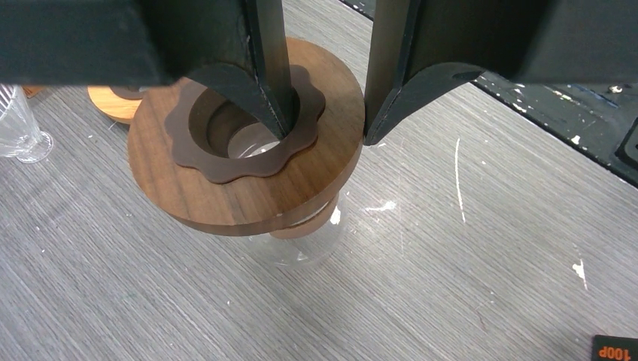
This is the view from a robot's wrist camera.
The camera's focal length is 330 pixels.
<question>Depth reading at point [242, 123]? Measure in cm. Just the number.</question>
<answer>15.6</answer>
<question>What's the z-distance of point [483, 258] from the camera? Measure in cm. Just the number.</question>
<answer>26.5</answer>
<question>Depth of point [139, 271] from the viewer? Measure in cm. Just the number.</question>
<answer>26.2</answer>
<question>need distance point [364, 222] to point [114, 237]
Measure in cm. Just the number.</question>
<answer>21.2</answer>
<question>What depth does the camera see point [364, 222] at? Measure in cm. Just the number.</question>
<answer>27.6</answer>
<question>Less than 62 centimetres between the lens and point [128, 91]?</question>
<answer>yes</answer>
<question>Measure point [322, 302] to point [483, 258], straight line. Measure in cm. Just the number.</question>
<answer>13.5</answer>
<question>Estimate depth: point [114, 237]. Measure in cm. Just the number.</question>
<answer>27.3</answer>
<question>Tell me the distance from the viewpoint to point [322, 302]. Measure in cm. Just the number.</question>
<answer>25.3</answer>
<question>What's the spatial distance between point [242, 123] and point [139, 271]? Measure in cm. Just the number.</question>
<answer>18.4</answer>
